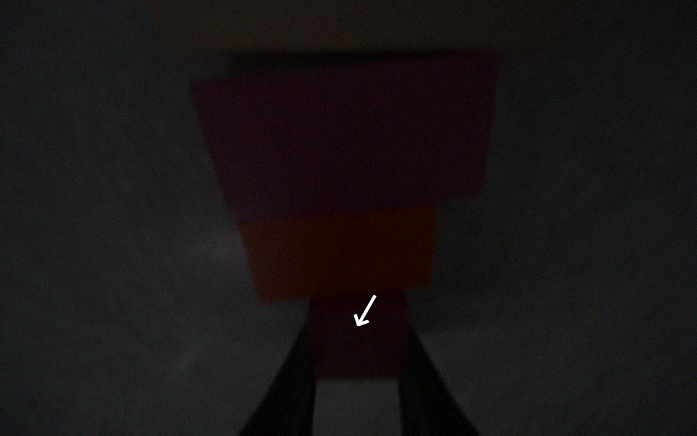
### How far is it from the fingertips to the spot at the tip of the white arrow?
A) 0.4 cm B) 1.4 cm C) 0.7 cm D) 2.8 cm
D) 2.8 cm

